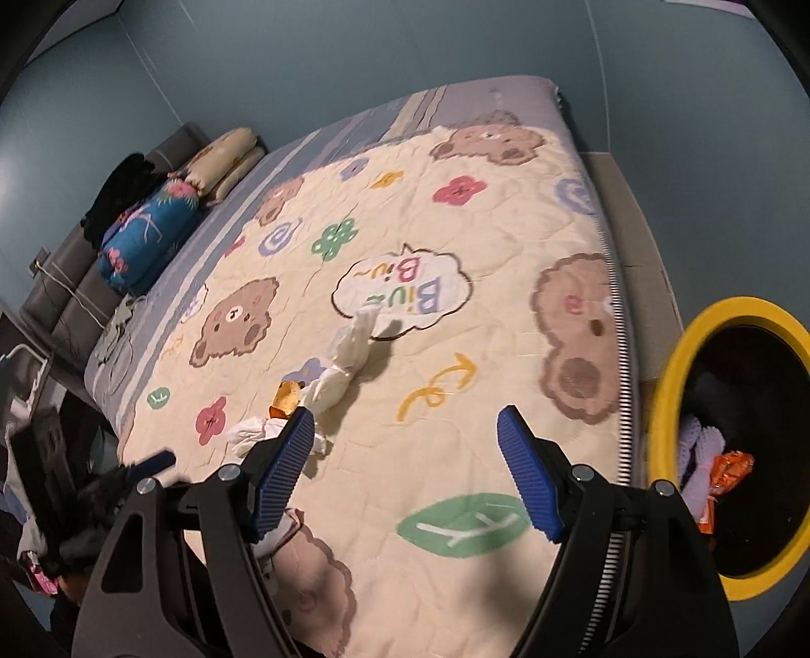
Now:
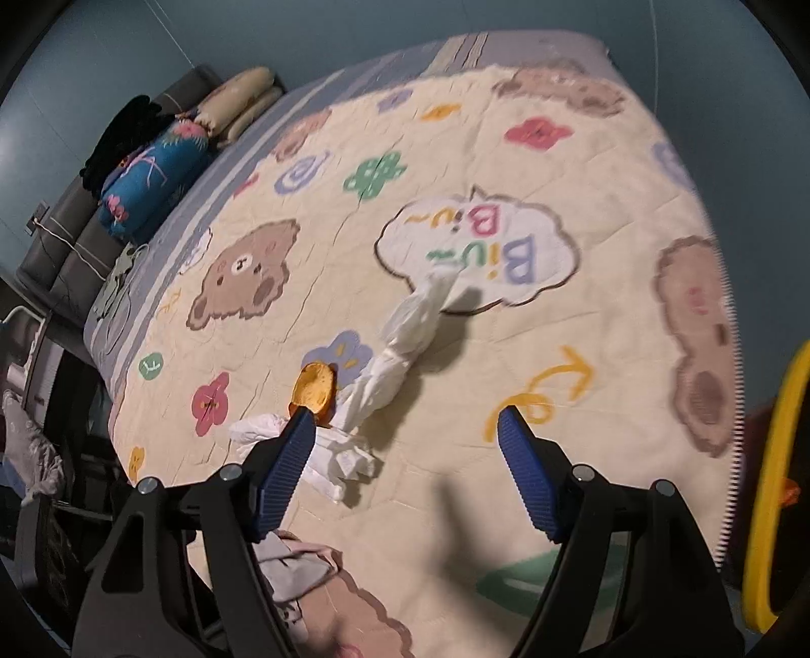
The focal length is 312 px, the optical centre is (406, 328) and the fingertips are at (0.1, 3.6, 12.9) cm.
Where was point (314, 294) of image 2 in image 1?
[289, 335]
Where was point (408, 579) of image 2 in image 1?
[348, 527]
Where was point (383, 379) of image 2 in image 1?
[328, 381]
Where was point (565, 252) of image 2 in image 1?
[463, 286]
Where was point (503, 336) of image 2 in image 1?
[415, 351]
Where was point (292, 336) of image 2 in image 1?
[273, 366]
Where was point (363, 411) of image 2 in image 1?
[315, 405]
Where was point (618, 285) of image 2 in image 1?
[500, 303]
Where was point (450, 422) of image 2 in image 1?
[376, 411]
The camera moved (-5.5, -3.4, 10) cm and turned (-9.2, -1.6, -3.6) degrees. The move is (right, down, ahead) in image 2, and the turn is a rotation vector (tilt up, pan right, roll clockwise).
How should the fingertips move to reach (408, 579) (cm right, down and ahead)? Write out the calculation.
In image 1: (348, 527)
Lens distortion: too large to triangulate
Depth by eye ≈ 15.7 cm
Right of the camera ≈ 0.1 cm
Down from the camera ≈ 16.7 cm
From the fingertips = (right, down, depth) − fingertips = (0.1, 16.7, 15.7) − (0.1, 3.6, 12.9) = (0.0, 13.1, 2.8) cm
Is that point where the fingertips would close? no
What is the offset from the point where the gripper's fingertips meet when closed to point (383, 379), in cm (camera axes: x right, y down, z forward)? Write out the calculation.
In image 1: (328, 381)
Lens distortion: small
Corrected for the turn = (328, 381) rotated by (9.2, 1.6, 3.6) degrees = (337, 326)
Parallax in y = 326 − 379 = -53 px
Pixels from centre = 326 − 328 = -2 px
Depth = (focal length × move down − pixels from centre × move ahead) ÷ parallax = (312 × (-3.4) − (-2) × 10) ÷ (-53) = (-1060.8 − (-20)) ÷ (-53) = -1040.8 ÷ (-53) = 19.6 cm
Right of the camera = (x − centre x) × depth ÷ focal length = (383 − 406) × 19.6 ÷ 312 = -1.4 cm
Down from the camera = (y − centre y) × depth ÷ focal length = (379 − 328) × 19.6 ÷ 312 = 3.2 cm
From the fingertips = (right, down, depth) − fingertips = (-1.4, 3.2, 19.6) − (0.1, 3.6, 12.9) = (-1.5, -0.4, 6.7) cm
Is that point where the fingertips would close? no
